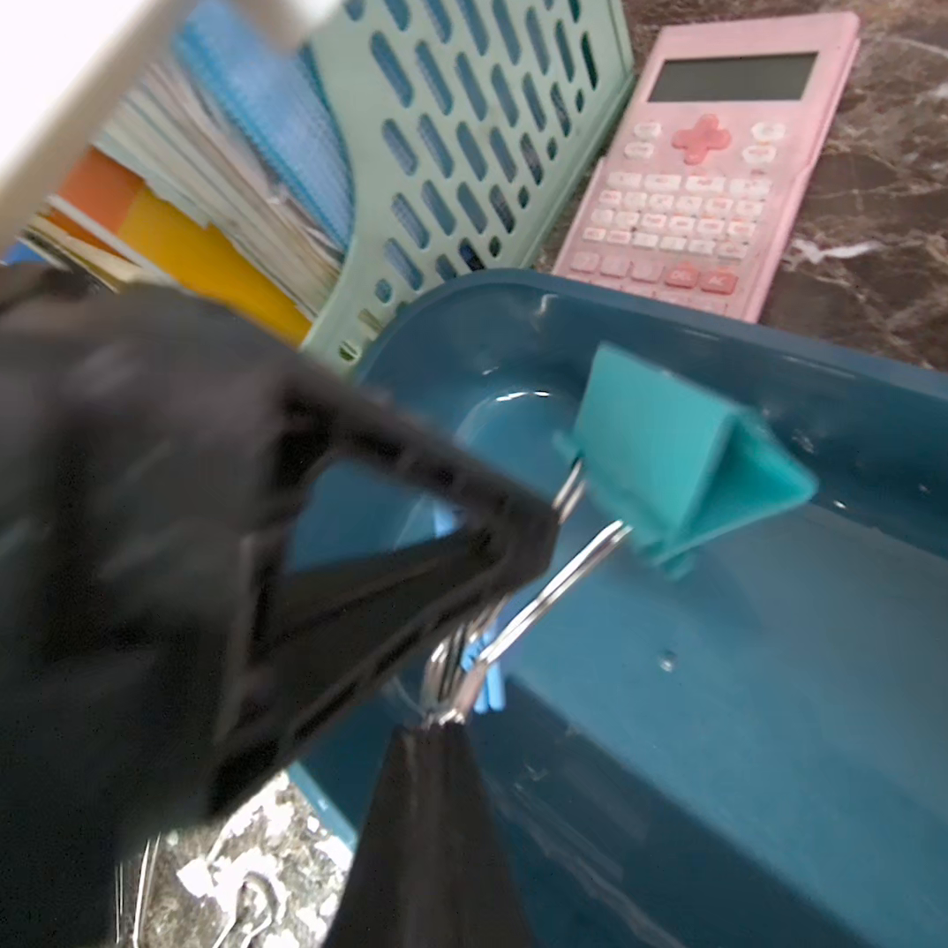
The horizontal offset in the image from the tool tip to the pink calculator is 11 centimetres to the right.
In the pointing direction, the distance still to close between the jaws and the pink calculator is 18 centimetres.
